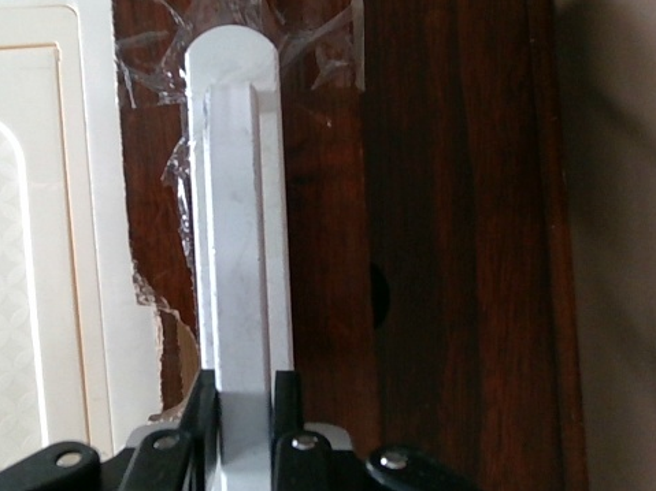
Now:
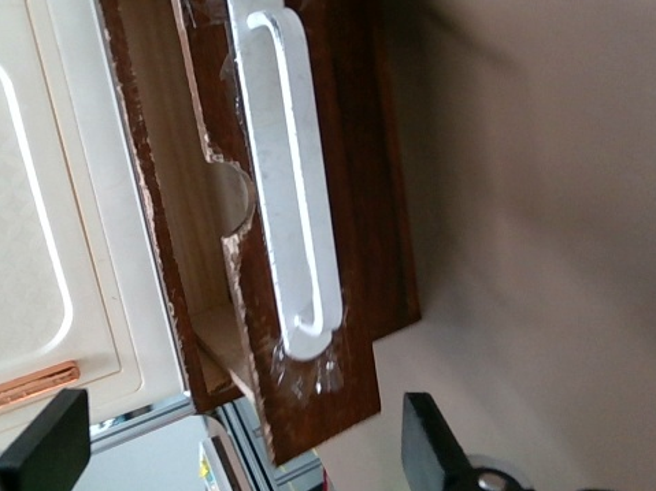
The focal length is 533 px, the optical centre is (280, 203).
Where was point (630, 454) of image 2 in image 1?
out of view
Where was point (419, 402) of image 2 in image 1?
on the gripper
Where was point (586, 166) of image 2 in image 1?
out of view
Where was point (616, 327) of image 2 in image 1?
out of view
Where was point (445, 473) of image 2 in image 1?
on the gripper
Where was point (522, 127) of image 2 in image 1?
out of view
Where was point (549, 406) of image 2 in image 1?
out of view
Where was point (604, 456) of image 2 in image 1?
out of view
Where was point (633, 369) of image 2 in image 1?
out of view
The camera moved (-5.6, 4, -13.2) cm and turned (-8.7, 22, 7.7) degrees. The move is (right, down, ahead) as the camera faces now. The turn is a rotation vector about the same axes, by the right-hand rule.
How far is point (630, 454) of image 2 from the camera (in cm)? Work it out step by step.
Match in image 1: out of view, so can't triangulate
Depth by eye ≈ 31.5 cm
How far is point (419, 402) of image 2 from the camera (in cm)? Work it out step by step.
Match in image 1: it moves with the camera, so can't triangulate
Depth by eye ≈ 14.0 cm
